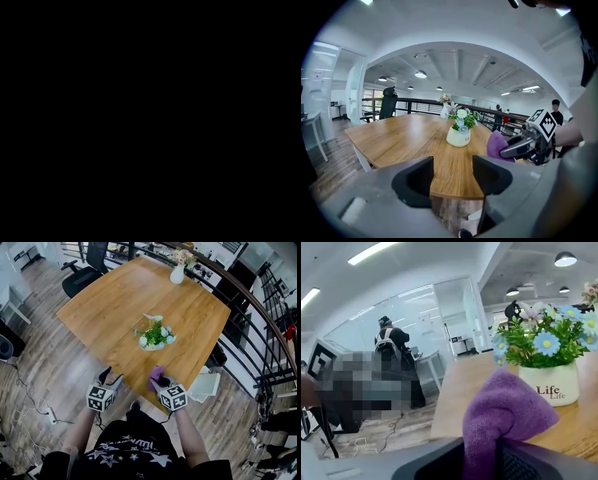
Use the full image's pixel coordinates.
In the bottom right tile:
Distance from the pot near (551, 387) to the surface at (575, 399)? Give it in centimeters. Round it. 6 cm.
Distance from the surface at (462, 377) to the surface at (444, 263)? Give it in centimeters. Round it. 338 cm.
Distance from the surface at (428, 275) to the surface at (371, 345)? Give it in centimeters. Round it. 229 cm.
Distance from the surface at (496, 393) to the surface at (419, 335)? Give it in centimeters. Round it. 325 cm.
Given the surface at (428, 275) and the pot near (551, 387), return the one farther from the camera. The surface at (428, 275).
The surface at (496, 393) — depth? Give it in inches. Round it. 4 in.
